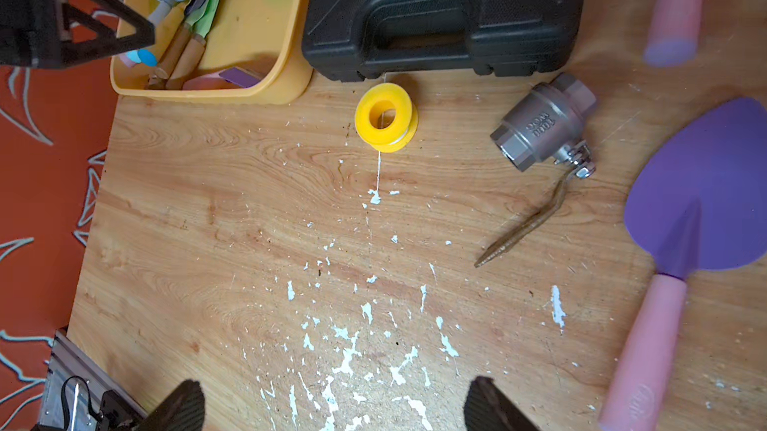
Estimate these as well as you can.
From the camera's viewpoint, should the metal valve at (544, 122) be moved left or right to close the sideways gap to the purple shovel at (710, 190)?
Right.

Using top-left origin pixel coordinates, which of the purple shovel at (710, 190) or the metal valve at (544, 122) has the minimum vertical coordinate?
The metal valve.

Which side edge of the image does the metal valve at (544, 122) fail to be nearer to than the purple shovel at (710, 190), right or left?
Right.

